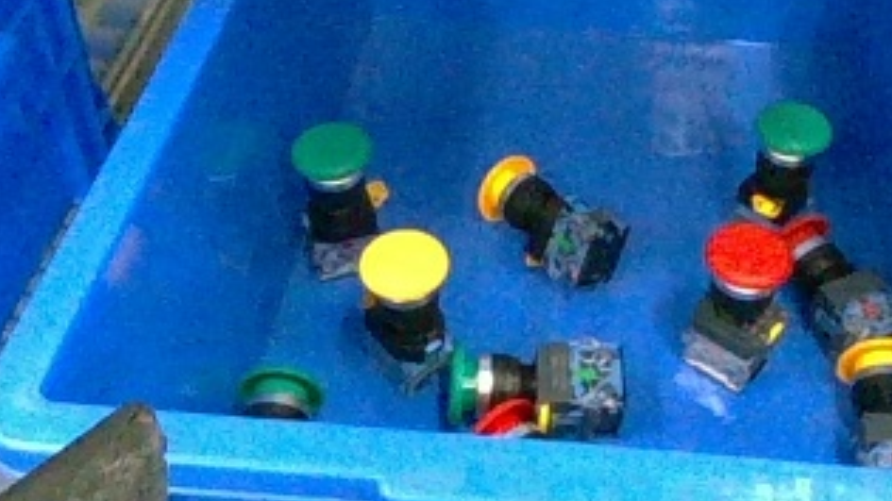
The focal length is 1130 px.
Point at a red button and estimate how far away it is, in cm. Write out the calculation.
Location: (748, 253)
Edges: (706, 257), (791, 257)
Apparent size = 791 − 706 = 85 px
Real size ≈ 3.9 cm
Distance from the camera = focal length × real size ÷ apparent size = 1130 × 3.9 ÷ 85 = 51.8 cm
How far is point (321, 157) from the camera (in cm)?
56.8
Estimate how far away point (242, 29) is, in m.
0.491
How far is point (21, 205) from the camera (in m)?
0.526
